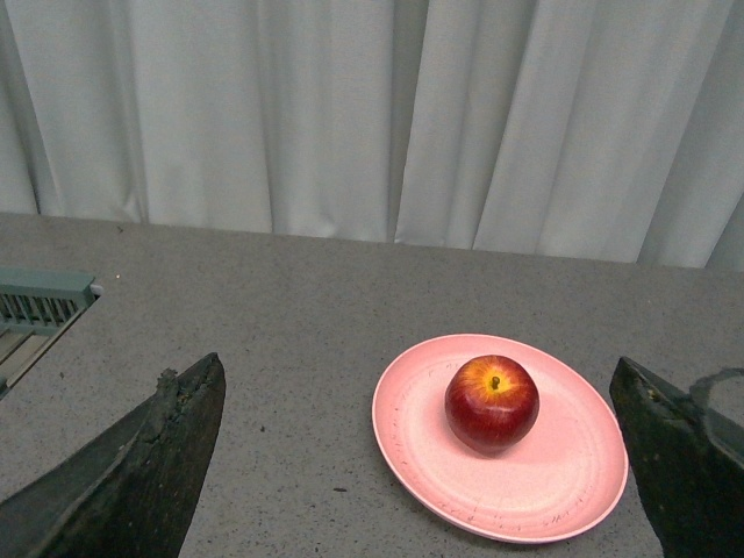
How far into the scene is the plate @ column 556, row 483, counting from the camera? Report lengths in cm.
39.0 centimetres.
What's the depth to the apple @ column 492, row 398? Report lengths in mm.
383 millimetres.
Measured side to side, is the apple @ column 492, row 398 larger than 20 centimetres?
No.
